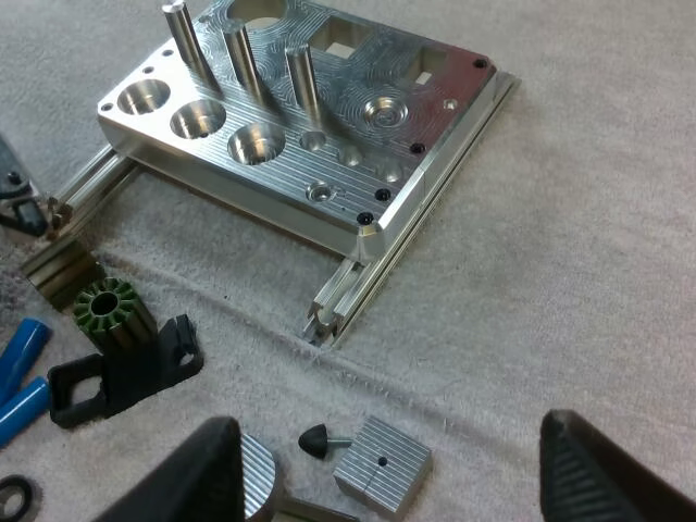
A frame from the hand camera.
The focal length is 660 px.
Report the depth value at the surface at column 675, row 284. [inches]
about 17.2in
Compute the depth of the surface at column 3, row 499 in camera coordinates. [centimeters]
about 38.8cm
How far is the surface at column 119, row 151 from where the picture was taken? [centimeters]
about 51.1cm
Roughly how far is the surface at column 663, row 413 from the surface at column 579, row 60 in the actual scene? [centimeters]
about 31.6cm
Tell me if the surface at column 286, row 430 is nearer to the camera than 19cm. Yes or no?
no
